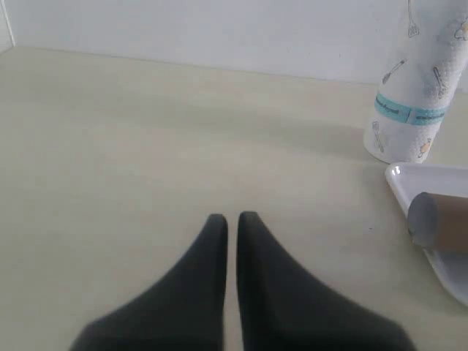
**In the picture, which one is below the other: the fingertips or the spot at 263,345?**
In the picture, the spot at 263,345 is below the fingertips.

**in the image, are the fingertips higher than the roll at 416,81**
No.

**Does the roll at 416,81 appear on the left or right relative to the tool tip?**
The answer is right.

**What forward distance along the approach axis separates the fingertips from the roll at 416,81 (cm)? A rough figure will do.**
Approximately 29 centimetres.

